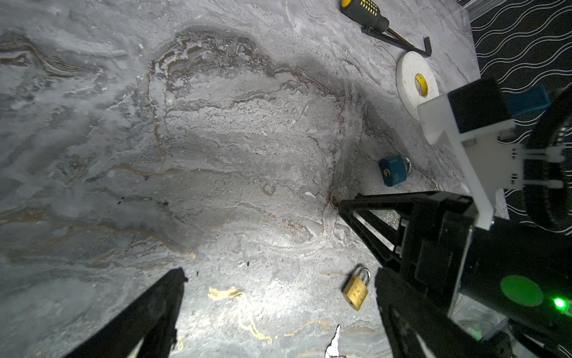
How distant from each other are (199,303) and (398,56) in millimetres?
440

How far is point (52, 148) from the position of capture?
5.18 inches

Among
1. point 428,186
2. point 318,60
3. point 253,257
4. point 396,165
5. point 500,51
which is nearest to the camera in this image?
point 253,257

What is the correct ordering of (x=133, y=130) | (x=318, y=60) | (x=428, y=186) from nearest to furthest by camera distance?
(x=133, y=130)
(x=318, y=60)
(x=428, y=186)

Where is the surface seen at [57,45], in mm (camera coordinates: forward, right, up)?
(140, -158, 80)

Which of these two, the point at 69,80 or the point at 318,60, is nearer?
the point at 69,80

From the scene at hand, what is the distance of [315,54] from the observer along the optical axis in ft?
0.844

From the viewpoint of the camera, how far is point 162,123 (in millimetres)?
164

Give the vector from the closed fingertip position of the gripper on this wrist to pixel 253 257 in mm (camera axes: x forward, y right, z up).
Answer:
(89, -25, -26)

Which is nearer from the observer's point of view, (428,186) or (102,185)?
(102,185)

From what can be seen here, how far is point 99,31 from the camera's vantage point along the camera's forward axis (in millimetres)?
153

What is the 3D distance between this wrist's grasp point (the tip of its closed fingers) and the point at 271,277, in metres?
0.105

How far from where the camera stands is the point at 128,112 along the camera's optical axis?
6.08 inches

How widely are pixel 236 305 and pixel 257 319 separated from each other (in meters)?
0.024

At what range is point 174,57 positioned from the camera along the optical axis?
176mm

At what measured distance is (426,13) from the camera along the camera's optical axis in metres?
0.440

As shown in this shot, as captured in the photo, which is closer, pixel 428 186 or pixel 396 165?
pixel 396 165

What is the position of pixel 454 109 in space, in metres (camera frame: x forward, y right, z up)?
(0.138, 0.120, 0.037)

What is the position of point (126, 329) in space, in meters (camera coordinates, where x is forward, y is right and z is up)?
(0.063, -0.049, -0.048)

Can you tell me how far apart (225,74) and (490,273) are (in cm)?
24.7

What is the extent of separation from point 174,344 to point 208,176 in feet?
0.389

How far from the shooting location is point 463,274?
0.133 metres

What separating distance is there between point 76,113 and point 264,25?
7.51 inches

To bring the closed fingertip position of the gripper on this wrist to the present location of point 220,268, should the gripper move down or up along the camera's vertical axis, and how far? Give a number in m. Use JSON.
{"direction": "down", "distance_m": 0.029}

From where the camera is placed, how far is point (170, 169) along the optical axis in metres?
0.162

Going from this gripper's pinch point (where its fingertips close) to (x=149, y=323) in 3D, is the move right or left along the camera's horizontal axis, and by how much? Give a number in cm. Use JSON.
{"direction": "left", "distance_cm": 4.6}

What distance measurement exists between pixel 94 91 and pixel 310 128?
194 mm
